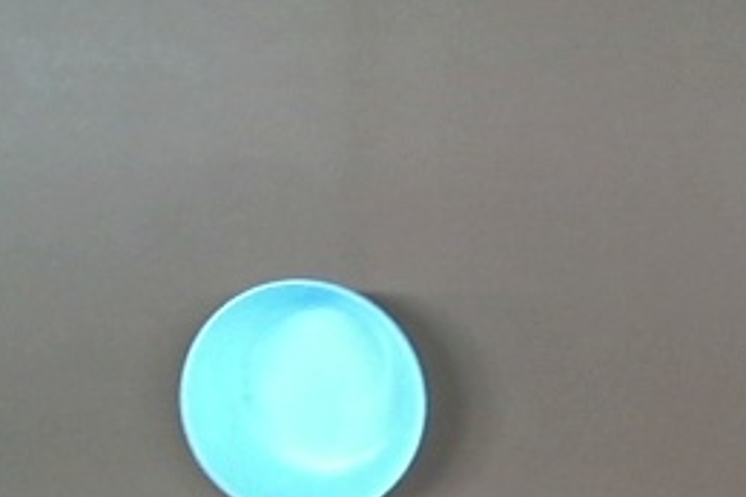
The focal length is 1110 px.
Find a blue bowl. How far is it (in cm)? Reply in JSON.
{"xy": [302, 392], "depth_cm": 57.5}
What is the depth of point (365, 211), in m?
0.565
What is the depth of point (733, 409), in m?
0.565
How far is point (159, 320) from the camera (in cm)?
58.0
